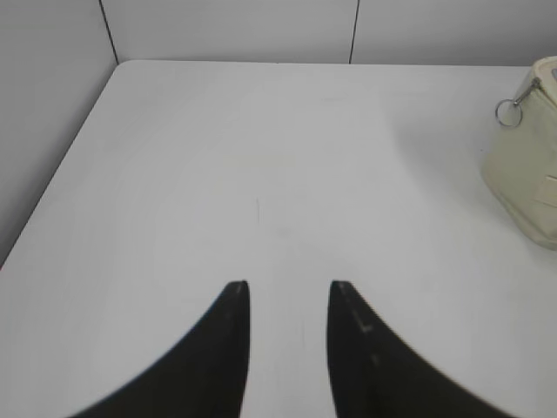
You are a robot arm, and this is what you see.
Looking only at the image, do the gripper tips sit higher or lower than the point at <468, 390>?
Higher.

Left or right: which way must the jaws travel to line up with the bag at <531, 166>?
Right.

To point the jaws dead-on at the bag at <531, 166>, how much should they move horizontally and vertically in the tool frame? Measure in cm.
24.7 centimetres right, 5.6 centimetres down.

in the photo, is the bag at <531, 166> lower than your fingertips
No.

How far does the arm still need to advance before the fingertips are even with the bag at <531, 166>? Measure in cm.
31.2 centimetres.

